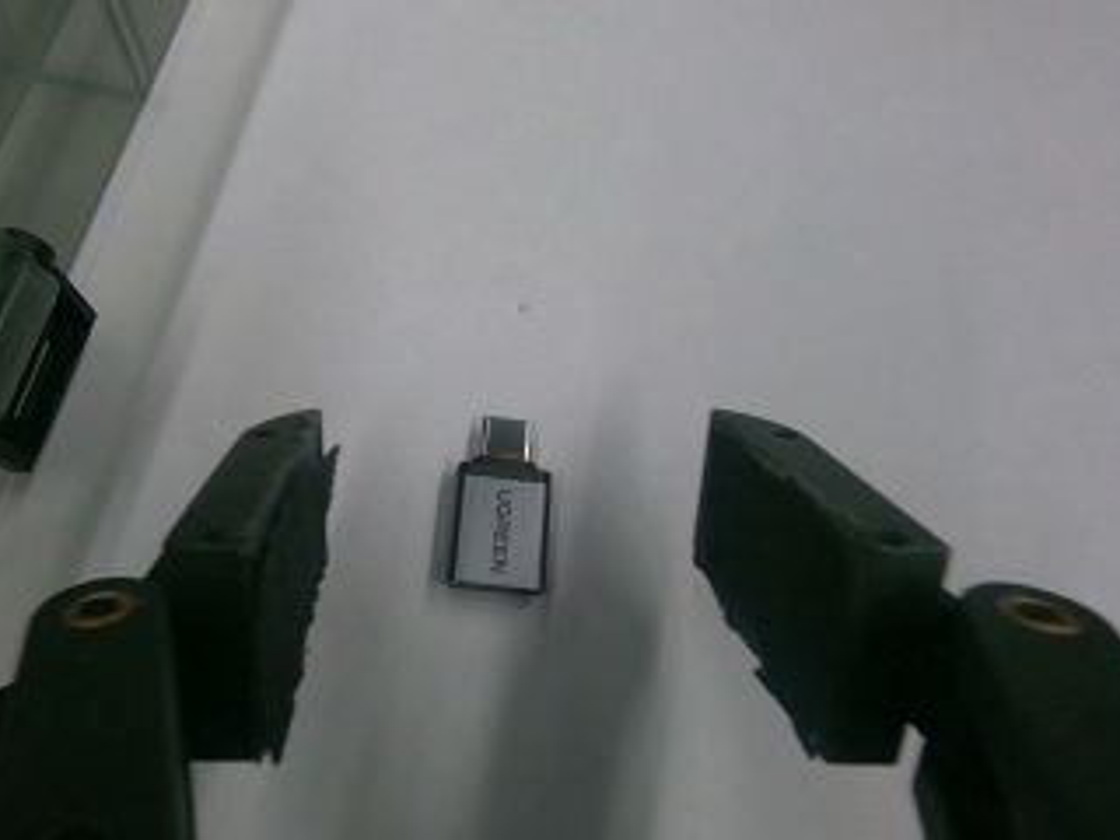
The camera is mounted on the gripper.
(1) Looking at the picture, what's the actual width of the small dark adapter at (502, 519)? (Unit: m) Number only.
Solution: 0.013
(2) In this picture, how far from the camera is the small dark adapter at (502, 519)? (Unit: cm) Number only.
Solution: 11.4
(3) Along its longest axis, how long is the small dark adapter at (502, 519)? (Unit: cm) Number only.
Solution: 2.7
